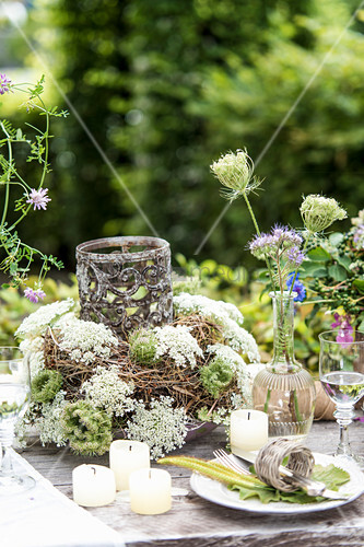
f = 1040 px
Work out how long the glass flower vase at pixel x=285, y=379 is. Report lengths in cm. Approx. 18.7 cm
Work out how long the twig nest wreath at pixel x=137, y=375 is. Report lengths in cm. Approx. 29.6 cm
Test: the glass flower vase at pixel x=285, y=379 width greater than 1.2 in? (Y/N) Y
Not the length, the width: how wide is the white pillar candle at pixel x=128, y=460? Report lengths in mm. Approx. 49 mm
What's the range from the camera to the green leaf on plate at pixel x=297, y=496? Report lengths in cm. Approx. 118.5 cm
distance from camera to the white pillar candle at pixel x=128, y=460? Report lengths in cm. Approx. 124.7 cm
